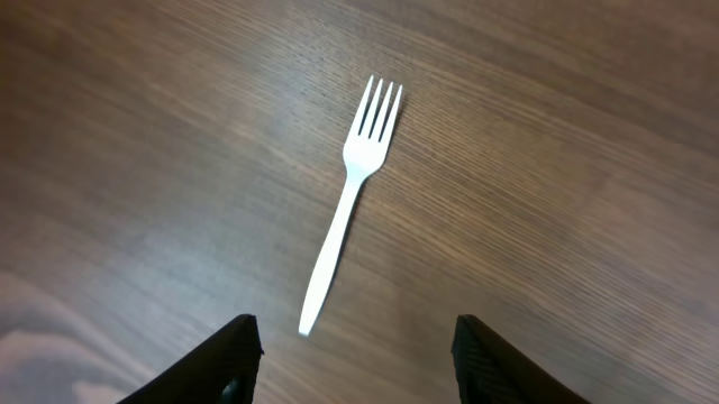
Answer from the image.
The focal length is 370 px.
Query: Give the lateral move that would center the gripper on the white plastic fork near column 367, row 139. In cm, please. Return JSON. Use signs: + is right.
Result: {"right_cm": 0.6}
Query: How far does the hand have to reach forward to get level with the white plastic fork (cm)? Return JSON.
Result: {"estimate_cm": 16.3}
